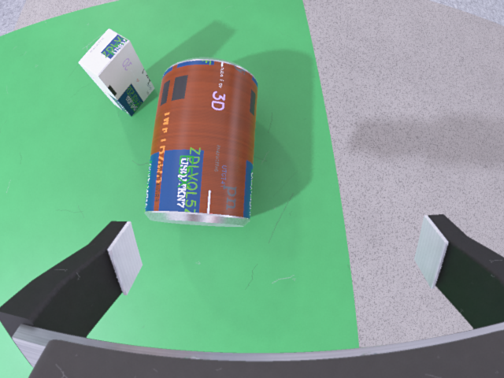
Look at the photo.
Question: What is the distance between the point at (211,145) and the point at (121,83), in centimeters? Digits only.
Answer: 9.7

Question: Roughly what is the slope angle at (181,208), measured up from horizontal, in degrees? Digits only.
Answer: 6

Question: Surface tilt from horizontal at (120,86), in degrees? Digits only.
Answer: 90

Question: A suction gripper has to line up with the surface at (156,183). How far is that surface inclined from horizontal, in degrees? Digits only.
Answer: 41

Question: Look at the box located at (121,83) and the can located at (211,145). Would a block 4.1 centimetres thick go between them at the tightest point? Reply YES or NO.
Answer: NO

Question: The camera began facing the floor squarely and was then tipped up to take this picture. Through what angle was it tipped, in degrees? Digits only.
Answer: 9

